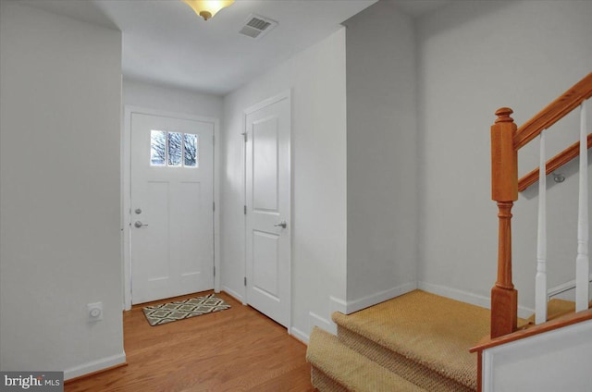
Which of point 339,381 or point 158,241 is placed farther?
point 158,241

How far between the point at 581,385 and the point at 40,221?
2848mm

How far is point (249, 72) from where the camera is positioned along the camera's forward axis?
3057 mm

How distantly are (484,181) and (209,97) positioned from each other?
122 inches

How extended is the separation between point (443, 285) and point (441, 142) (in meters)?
1.13

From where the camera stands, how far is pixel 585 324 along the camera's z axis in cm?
111

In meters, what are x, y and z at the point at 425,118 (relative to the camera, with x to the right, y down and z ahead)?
(1.07, -0.64, 2.56)

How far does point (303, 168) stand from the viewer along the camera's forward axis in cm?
255

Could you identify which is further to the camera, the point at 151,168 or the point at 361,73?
the point at 151,168

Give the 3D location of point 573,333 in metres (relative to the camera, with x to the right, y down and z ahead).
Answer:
(1.01, 0.50, 1.14)

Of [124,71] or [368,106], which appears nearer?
[368,106]

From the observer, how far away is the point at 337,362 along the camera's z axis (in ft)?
6.09

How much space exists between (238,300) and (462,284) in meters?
2.30

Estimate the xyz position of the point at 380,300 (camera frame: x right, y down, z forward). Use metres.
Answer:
(0.64, 0.79, 2.34)

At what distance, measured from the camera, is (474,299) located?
226 cm

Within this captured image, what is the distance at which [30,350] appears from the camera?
1.94 m

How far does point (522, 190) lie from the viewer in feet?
6.53

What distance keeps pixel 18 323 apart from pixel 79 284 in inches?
14.1

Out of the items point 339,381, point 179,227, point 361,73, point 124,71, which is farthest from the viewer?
point 179,227

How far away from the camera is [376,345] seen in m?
1.92

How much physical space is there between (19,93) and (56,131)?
0.92 feet

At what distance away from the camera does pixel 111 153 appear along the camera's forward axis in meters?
2.21

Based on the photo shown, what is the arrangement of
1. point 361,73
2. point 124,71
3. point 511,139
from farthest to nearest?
point 124,71, point 361,73, point 511,139
